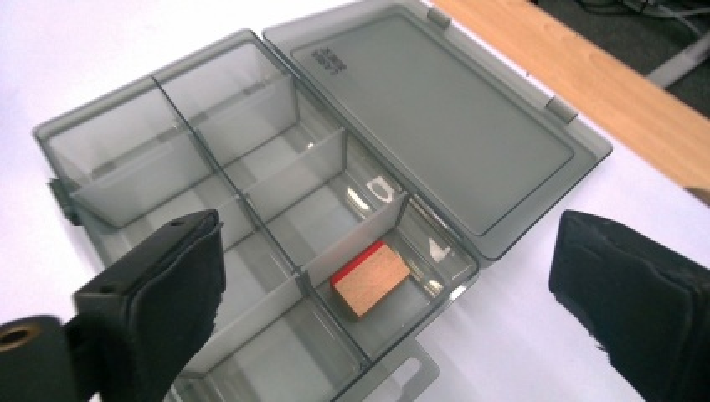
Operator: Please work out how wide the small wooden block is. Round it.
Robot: 1 inch
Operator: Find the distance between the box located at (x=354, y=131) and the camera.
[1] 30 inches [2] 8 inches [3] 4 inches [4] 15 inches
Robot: 2
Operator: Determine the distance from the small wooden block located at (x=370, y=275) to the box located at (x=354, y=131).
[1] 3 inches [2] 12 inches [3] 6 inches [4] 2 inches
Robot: 1
